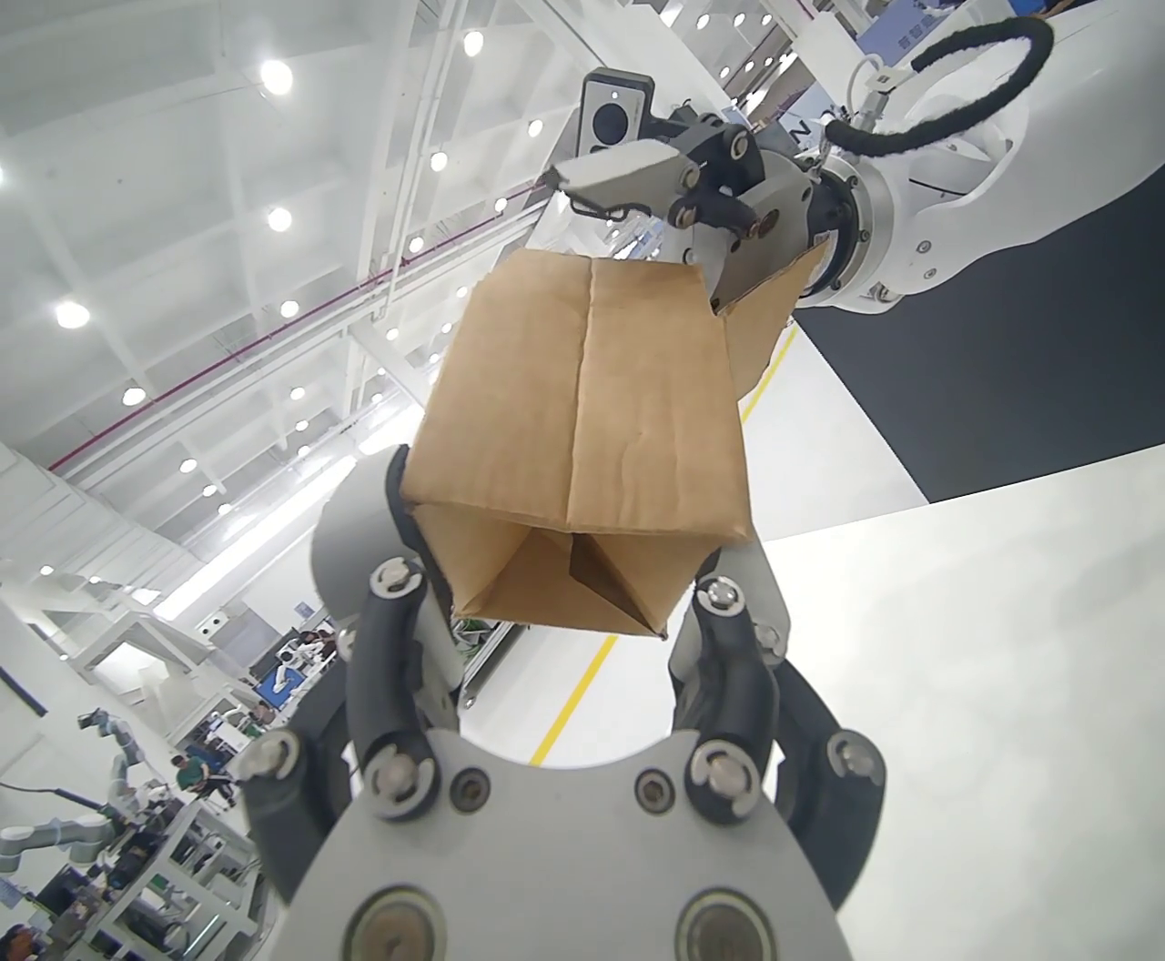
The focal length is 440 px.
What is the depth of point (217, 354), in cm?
485.7
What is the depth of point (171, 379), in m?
4.678
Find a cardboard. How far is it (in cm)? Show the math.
Pixel: (576, 475)
Opposite edges: (439, 381), (743, 458)
Size in the image = sqrt((743 - 439)^2 + (458 - 381)^2) = 314 px
Physical size ≈ 8.3 cm
Depth = focal length * physical size / size in the image = 440 * 8.3 / 314 = 11.6 cm
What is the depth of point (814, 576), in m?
0.512
